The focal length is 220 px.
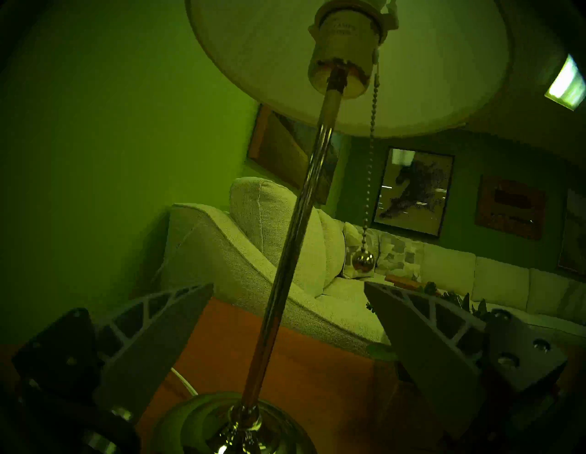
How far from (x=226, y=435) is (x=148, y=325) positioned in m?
0.15

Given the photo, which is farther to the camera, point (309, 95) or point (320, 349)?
point (320, 349)

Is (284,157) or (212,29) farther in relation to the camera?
(284,157)

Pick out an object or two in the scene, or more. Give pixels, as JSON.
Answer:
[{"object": "pull chain", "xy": [369, 178]}, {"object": "small knob", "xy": [363, 261]}]

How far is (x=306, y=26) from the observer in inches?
6.15

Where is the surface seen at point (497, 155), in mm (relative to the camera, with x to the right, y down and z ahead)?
(2521, -842, 2254)

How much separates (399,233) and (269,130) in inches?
86.70

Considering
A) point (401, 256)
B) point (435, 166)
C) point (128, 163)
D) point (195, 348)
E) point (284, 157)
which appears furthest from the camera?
point (435, 166)

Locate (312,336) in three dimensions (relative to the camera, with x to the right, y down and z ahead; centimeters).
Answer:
(4.9, 23.8, 46.2)

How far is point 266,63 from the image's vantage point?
18.9cm

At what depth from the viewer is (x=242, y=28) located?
0.507 feet

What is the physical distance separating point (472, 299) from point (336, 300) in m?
1.84

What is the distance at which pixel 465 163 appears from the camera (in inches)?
94.51

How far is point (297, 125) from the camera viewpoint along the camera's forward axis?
1.26 meters

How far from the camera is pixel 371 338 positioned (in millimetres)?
441

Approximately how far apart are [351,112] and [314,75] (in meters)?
0.09

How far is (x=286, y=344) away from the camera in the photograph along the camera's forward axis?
1.310 ft

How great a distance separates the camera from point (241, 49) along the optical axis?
17.4 centimetres
